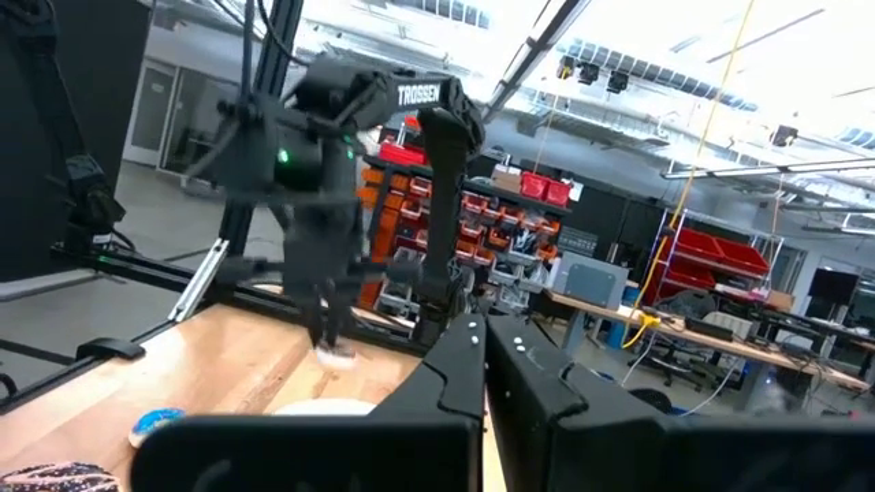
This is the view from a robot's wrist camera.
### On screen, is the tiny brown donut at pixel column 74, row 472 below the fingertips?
Yes

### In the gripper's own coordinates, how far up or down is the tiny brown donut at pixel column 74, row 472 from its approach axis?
Down by 0.191 m

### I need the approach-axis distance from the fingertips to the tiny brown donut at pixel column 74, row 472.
0.128 m

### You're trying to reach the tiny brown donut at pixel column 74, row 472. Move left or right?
Left

